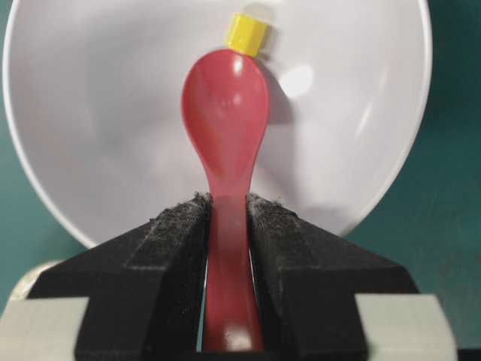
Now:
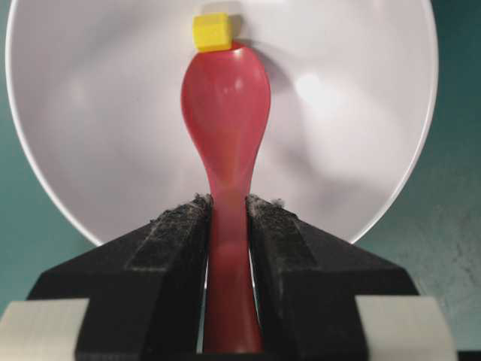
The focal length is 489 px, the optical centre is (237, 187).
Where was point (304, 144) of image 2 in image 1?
[285, 165]
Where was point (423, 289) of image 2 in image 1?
hidden
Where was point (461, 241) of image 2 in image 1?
[439, 292]
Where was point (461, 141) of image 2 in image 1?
[442, 184]
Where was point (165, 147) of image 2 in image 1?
[145, 150]
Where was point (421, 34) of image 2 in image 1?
[406, 42]
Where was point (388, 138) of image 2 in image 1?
[369, 151]
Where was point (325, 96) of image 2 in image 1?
[310, 119]
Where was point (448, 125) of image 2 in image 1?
[430, 167]
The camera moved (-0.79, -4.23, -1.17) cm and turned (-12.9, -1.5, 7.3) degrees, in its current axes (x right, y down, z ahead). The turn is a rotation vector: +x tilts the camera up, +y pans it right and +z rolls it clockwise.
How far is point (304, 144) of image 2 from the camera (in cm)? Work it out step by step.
In image 1: (285, 165)
Lens distortion: small
Corrected for the turn = (285, 165) rotated by (12.9, 1.5, -7.3) degrees = (290, 45)
Shift in y = 45 - 144 = -99 px
Pixels from centre = 45 - 187 = -142 px
Depth = (focal length × move down - pixels from centre × move ahead) / shift = (489 × (-4.23) - (-142) × (-1.17)) / (-99) = (-2068.47 - 166.14) / (-99) = -2234.61 / (-99) = 22.6 cm
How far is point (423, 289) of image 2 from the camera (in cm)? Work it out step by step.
In image 1: hidden, so can't triangulate
Depth by eye ≈ 25.4 cm
